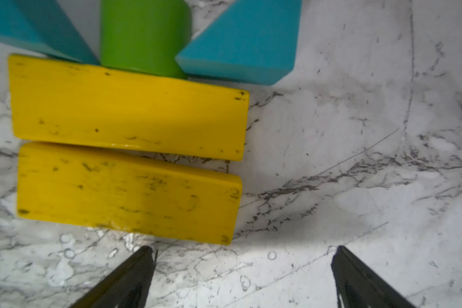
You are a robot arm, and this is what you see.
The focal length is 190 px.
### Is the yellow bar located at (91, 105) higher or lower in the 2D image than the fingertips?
Higher

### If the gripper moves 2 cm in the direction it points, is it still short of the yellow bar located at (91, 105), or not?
No

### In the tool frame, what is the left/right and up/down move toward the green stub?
3.8 cm left; 9.8 cm up

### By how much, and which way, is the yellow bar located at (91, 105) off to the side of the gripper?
6.0 cm left

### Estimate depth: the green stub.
7.0 cm

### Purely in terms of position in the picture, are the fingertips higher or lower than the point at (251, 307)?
Higher

